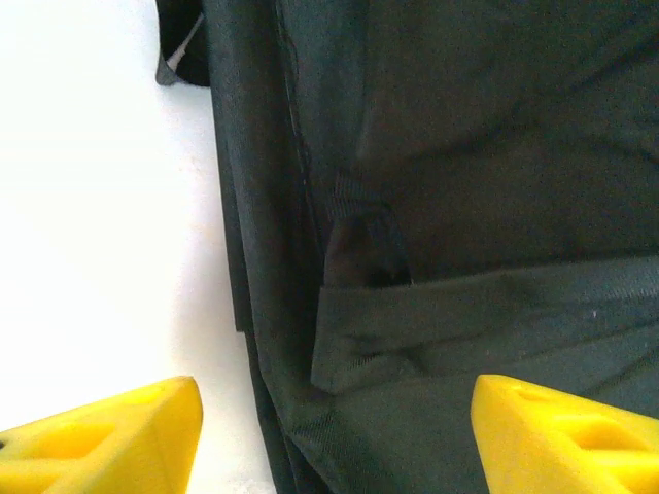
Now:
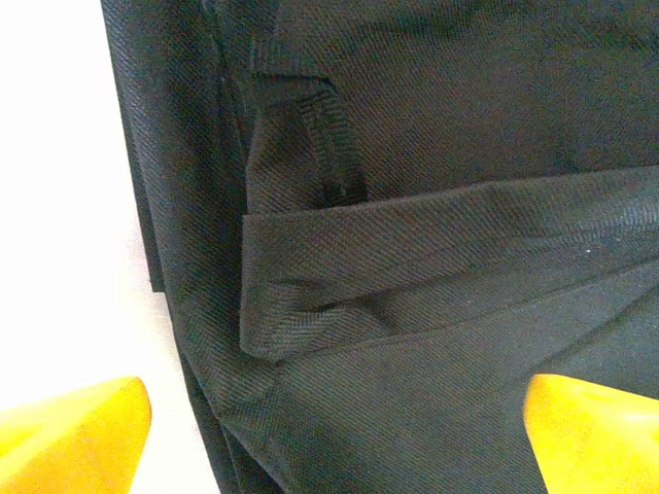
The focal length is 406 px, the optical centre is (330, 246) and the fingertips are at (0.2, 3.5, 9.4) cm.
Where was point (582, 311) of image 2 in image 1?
[592, 364]
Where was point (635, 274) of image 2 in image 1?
[639, 335]
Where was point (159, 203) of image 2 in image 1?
[255, 271]
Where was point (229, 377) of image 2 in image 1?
[298, 405]
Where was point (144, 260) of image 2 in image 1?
[232, 309]
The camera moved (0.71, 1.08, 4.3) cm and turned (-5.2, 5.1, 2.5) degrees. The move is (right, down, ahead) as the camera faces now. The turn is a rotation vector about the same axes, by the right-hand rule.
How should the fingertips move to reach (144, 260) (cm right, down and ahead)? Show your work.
Same point in image 1: (232, 309)
Lens distortion: small
With the camera's turn undone = (232, 309) rotated by (5.2, -5.1, -2.5) degrees = (196, 278)
Disparity in x = 196 − 144 = 52 px
Pixels from centre = 196 − 330 = -134 px
Depth = (focal length × move right − pixels from centre × move ahead) ÷ disparity = (406 × 0.71 − (-134) × 4.3) ÷ 52 = (288.26 − (-576.2)) ÷ 52 = 864.46 ÷ 52 = 16.6 cm
Right of the camera = (x − centre x) × depth ÷ focal length = (144 − 330) × 16.6 ÷ 406 = -7.6 cm
Down from the camera = (y − centre y) × depth ÷ focal length = (260 − 246) × 16.6 ÷ 406 = 0.6 cm
From the fingertips = (right, down, depth) − fingertips = (-7.6, 0.6, 16.6) − (0.2, 3.5, 9.4) = (-7.8, -2.9, 7.2) cm
If I closed now, would that point be between the fingertips? no
